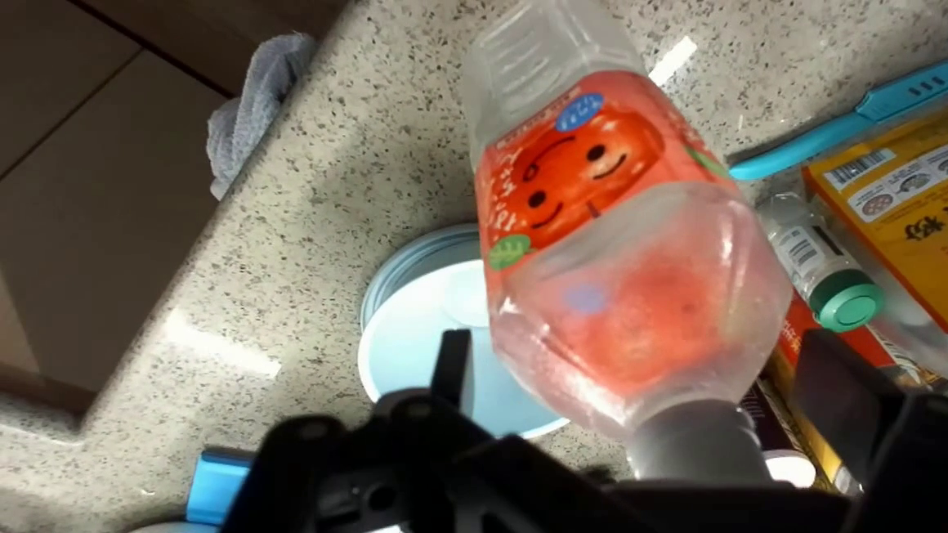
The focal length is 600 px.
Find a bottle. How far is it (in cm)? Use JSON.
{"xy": [837, 288], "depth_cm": 37.8}
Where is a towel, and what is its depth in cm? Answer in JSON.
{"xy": [238, 123], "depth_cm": 45.5}
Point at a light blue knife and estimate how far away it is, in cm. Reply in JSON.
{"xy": [917, 88], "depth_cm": 40.9}
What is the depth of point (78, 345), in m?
0.61
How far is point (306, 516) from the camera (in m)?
0.09
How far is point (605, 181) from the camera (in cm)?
17.9
